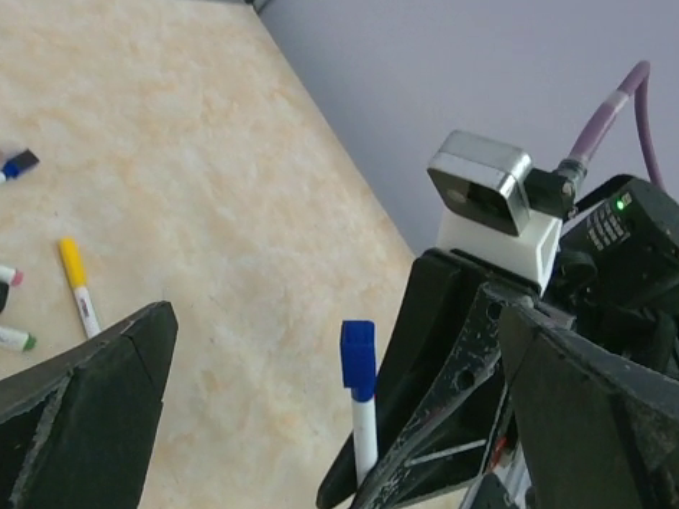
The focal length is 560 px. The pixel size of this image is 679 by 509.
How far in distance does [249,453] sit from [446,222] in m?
0.295

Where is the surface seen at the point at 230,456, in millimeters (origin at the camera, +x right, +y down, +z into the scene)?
(-89, 165, 459)

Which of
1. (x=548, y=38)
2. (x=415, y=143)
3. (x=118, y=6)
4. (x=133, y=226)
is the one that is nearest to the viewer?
(x=133, y=226)

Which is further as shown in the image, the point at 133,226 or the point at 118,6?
the point at 118,6

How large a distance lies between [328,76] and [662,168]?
0.486m

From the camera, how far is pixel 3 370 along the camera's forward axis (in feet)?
1.207

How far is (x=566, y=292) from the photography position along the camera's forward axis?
1.022 ft

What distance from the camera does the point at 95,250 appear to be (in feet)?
1.503

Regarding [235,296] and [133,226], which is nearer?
[133,226]

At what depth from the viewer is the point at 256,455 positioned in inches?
18.82

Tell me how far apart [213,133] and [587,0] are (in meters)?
0.482

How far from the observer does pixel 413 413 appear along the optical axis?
267 mm

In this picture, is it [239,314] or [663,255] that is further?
[239,314]

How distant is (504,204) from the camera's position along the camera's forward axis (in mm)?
237

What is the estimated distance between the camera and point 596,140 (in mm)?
245

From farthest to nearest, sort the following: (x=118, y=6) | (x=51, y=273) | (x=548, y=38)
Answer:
(x=548, y=38) > (x=118, y=6) > (x=51, y=273)

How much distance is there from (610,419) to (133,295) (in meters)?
0.432

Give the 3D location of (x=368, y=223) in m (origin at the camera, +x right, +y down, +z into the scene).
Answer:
(0.041, -0.043, 0.782)

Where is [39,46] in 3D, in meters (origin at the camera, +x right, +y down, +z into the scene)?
(-0.280, -0.194, 0.514)

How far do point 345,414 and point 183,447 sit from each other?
19.2 centimetres

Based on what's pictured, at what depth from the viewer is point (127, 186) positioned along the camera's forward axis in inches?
20.20

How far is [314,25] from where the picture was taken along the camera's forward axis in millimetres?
860

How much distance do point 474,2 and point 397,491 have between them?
2.228 feet
